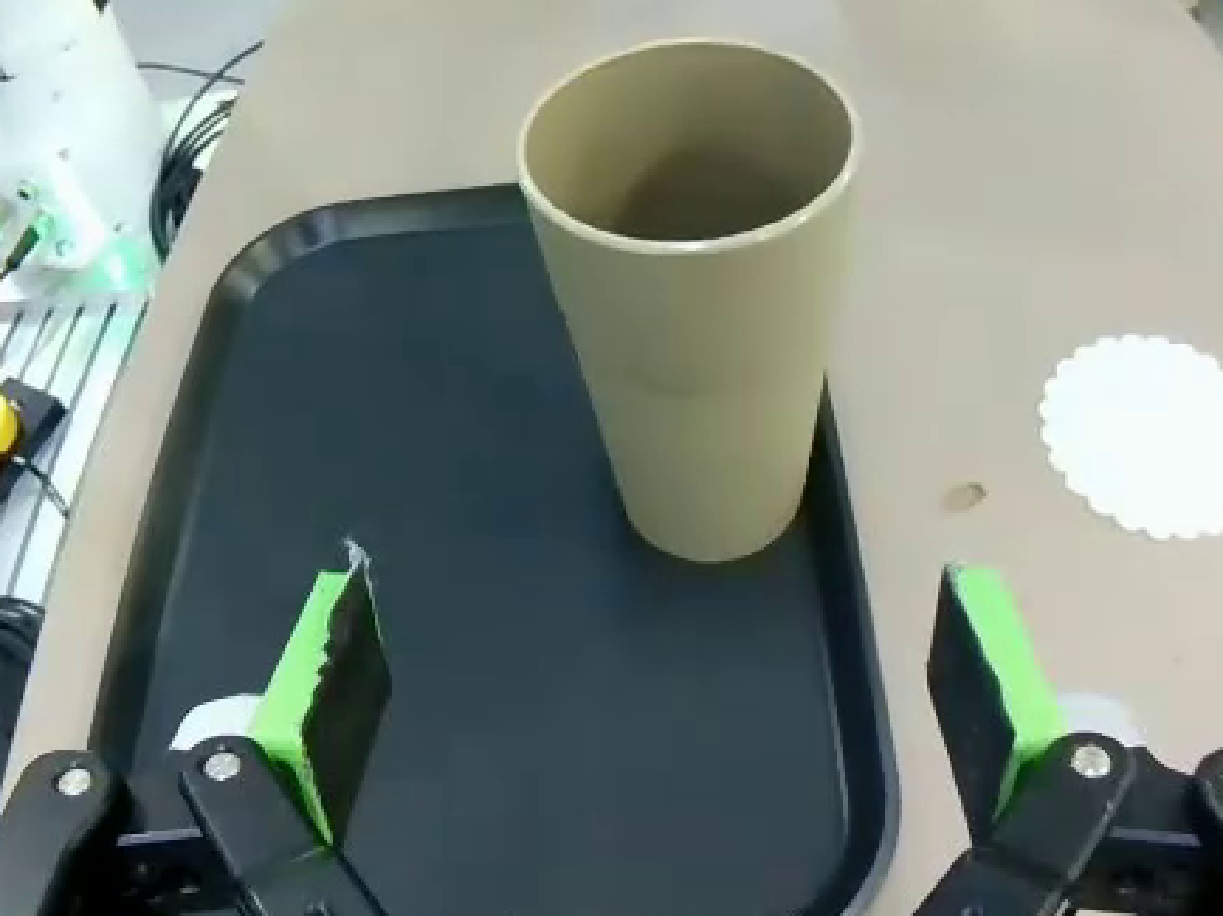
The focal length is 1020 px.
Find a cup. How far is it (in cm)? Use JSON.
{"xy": [688, 164], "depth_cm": 29.6}
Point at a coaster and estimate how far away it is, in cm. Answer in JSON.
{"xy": [1151, 429], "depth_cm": 36.0}
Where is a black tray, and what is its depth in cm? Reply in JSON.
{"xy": [632, 734], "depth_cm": 30.1}
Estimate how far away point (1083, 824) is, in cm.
8.0
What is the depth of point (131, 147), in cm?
67.8
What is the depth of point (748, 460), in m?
0.289
